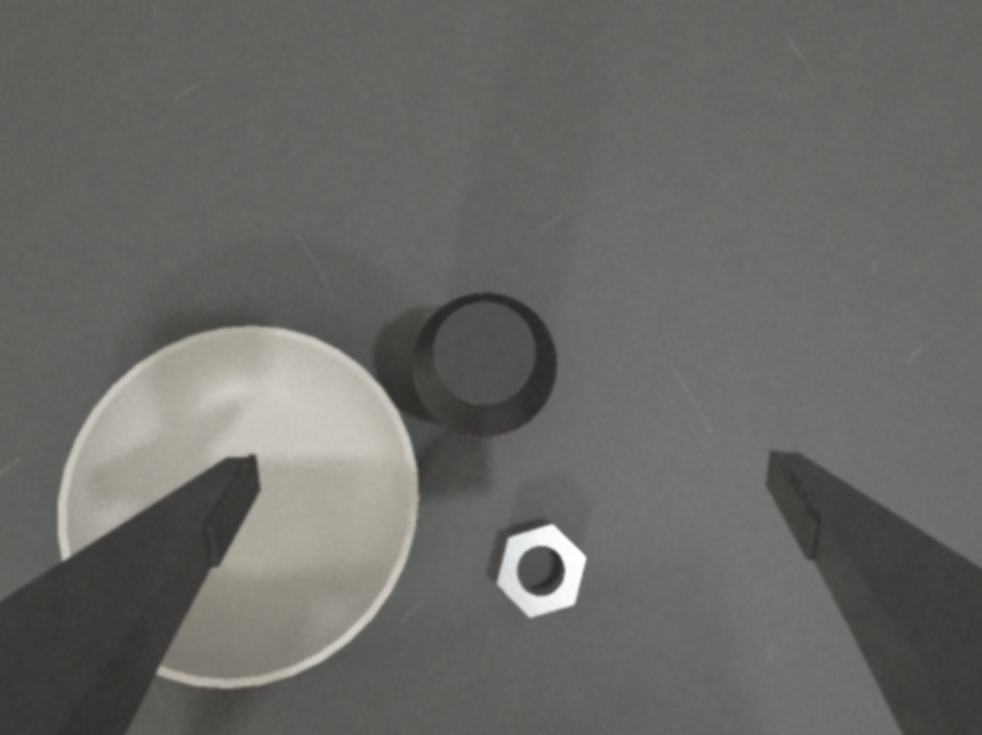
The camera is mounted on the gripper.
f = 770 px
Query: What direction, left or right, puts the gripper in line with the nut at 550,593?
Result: right
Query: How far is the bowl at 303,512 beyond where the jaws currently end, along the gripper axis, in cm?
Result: approx. 16.5 centimetres
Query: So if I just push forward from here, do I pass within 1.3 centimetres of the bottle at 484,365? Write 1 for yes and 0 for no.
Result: 0
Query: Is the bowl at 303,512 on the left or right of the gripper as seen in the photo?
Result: left
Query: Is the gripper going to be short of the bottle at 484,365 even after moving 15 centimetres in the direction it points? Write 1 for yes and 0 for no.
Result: 0
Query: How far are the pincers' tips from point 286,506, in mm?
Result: approx. 226 millimetres
